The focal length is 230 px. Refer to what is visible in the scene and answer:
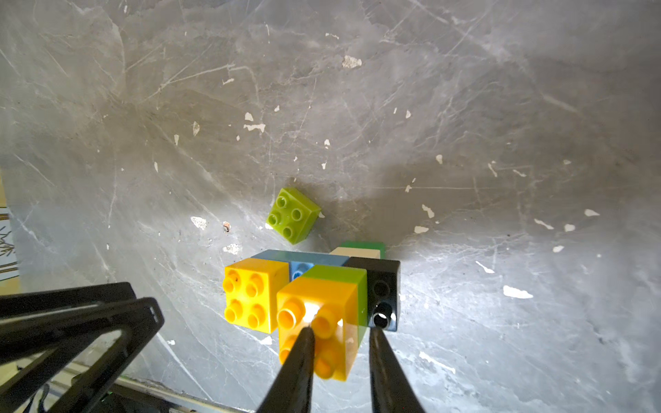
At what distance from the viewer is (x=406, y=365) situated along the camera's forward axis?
18.2cm

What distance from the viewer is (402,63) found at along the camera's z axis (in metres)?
0.16

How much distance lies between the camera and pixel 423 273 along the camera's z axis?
17.1 centimetres

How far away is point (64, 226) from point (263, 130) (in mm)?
344

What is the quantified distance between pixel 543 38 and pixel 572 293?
0.482 feet

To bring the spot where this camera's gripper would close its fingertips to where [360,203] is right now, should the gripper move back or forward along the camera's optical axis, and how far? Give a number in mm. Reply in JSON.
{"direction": "forward", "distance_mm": 86}

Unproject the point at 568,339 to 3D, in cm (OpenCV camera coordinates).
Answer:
(14.6, 7.9, 14.7)

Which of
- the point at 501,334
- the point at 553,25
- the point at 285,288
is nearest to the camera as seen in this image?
the point at 285,288

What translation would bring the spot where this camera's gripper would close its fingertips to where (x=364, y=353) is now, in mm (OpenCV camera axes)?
(21, 63, 97)

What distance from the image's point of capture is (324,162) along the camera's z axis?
7.40 inches

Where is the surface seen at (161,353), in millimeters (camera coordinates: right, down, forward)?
(-212, 163, 276)

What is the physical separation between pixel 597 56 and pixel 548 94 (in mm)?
27

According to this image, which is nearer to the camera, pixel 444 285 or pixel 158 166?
pixel 444 285

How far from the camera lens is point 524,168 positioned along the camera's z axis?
14.6cm

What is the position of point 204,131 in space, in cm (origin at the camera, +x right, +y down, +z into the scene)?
(-13.1, -6.8, 22.4)

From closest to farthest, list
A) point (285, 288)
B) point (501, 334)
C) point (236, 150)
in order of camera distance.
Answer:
point (285, 288), point (501, 334), point (236, 150)

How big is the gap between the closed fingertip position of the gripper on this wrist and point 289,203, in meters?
0.11

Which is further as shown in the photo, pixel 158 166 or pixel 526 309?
pixel 158 166

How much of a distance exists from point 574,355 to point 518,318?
0.04 meters

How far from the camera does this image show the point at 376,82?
0.17 metres

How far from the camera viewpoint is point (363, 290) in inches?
4.26

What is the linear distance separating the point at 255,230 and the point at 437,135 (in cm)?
16.9

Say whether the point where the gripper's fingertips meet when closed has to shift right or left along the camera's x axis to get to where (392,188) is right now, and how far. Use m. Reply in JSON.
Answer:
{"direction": "right", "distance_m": 0.039}

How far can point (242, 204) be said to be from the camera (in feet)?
0.71

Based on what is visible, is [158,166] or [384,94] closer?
[384,94]

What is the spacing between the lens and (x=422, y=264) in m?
0.17

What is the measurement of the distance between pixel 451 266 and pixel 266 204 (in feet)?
0.52
